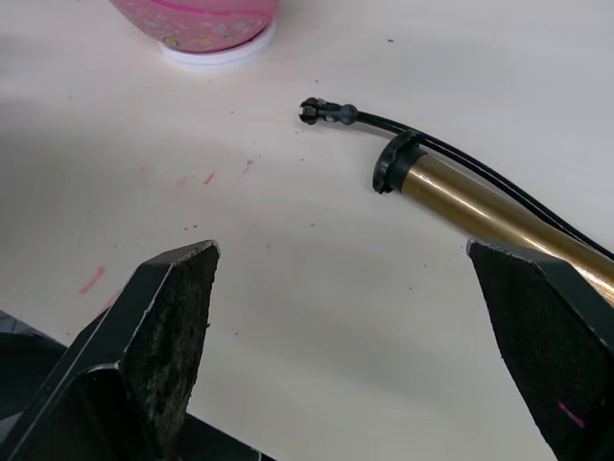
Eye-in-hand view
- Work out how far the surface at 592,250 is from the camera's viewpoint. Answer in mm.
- around 208 millimetres
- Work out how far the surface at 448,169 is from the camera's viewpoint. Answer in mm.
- around 241 millimetres
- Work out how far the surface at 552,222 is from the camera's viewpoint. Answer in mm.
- around 238 millimetres
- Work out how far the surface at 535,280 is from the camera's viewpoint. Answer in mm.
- around 73 millimetres
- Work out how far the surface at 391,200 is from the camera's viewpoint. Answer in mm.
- around 262 millimetres
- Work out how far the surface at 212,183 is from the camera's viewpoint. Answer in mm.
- around 281 millimetres
